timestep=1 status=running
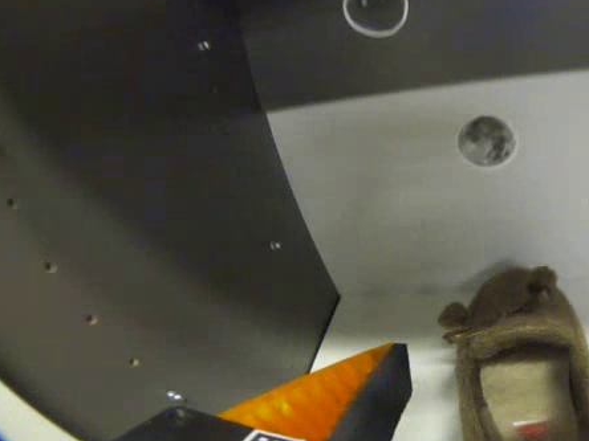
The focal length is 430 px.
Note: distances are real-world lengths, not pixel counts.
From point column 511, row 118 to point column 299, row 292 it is 224 millimeters.
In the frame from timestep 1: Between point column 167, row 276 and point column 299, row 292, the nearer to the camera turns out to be point column 167, row 276.
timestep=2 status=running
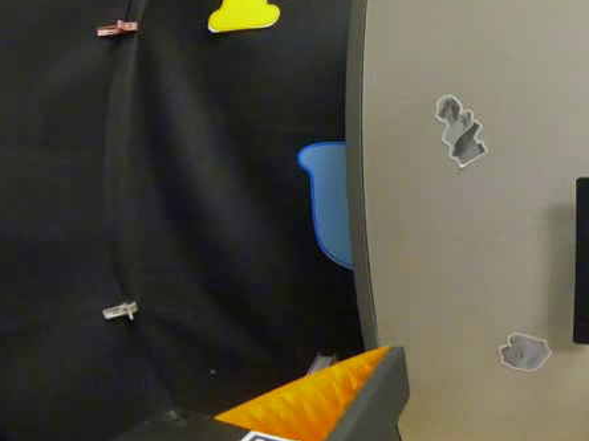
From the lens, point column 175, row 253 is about 1020 millimeters away.
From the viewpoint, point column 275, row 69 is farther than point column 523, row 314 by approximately 635 millimeters.
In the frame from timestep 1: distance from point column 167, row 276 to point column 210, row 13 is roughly 180 millimeters
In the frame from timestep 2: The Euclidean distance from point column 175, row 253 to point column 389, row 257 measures 762 millimeters.
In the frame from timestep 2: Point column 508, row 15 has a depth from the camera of 235 millimeters.
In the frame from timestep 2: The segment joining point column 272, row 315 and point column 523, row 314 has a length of 808 millimeters.
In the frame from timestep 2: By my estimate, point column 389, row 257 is 364 millimeters from the camera.
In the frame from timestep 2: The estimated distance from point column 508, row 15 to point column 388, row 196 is 193 millimeters.
